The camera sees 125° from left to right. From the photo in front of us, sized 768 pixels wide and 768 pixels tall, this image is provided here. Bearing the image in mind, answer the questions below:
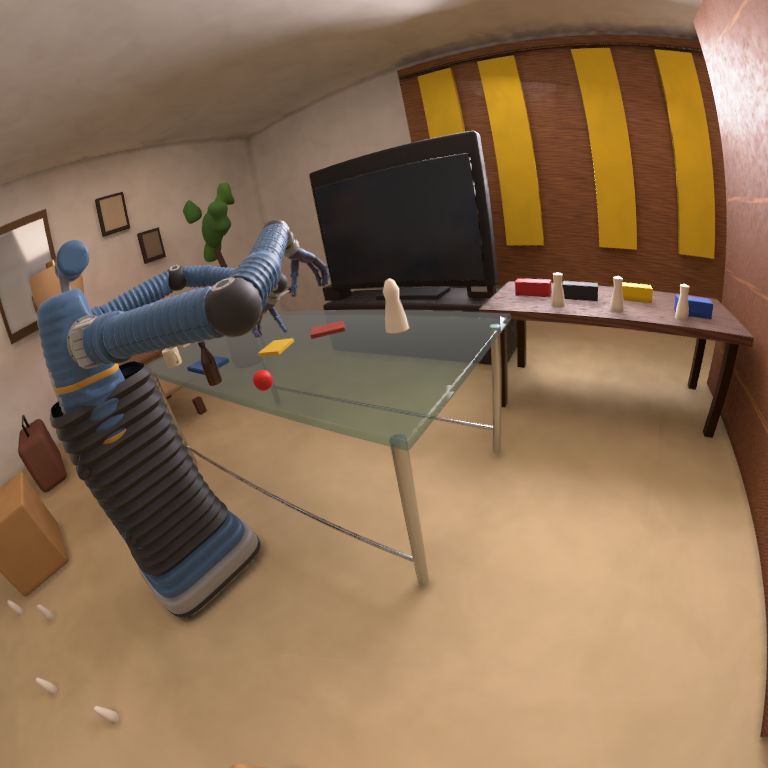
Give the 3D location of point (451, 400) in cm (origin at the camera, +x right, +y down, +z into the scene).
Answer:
(45.3, 11.1, 233.3)

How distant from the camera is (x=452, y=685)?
79.7cm

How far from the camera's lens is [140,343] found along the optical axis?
2.098 ft

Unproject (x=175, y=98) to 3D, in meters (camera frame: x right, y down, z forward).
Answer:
(-2.011, -2.753, 2.167)

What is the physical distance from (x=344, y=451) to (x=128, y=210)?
3923 millimetres

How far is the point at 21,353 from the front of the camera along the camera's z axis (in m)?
2.298

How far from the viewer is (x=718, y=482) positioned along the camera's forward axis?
113.8 centimetres

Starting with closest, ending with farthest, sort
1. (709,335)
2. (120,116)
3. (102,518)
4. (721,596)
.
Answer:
(721,596), (709,335), (102,518), (120,116)

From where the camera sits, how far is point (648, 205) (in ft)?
7.160

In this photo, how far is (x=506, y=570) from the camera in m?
1.153

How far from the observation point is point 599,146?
83.74 inches

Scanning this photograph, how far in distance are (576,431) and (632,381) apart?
0.810m

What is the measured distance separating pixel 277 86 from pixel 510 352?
3639 millimetres

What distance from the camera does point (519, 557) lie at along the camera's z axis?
3.907 ft

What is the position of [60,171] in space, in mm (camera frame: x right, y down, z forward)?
(-3614, -2374, 2202)

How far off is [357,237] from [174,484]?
2448 mm

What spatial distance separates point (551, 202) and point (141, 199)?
459.2 cm

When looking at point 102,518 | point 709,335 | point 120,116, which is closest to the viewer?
point 709,335

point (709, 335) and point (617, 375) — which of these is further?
point (617, 375)

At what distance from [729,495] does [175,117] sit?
214.99 inches

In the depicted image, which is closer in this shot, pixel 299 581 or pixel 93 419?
pixel 93 419

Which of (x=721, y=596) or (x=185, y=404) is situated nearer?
(x=721, y=596)

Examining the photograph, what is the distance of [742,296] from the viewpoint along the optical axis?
1229 millimetres
